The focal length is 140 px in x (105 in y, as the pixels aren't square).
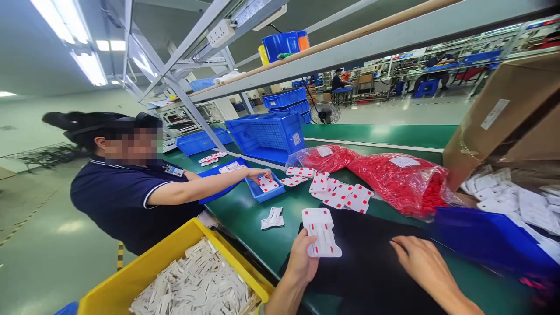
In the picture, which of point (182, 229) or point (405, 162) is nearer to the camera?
point (405, 162)

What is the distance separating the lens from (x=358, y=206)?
17.68 inches

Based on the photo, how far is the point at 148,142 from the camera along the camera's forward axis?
59.6cm

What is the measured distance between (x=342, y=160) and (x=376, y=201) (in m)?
0.260

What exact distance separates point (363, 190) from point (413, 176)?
6.09 inches

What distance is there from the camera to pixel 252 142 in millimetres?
1062

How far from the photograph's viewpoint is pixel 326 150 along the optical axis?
679mm

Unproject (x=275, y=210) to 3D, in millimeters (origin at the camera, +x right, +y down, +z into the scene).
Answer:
(-25, 255, 510)

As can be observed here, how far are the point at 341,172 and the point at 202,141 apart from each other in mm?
1213

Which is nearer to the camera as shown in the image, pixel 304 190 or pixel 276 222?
pixel 276 222

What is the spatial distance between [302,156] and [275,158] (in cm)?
35.9

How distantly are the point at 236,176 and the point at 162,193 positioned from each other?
23.0cm

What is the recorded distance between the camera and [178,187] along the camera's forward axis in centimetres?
43.5

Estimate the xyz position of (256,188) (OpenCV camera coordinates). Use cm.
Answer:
(-12.2, 18.6, 63.5)

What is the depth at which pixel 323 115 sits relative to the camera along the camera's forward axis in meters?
1.458

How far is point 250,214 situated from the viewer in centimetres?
54.0

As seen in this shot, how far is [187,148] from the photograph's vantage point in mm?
1281

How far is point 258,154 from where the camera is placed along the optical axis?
104.7 cm

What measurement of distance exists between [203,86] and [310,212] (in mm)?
969

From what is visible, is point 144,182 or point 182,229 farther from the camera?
point 182,229

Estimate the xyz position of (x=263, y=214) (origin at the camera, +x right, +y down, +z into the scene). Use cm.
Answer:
(-7.4, 28.7, 53.0)
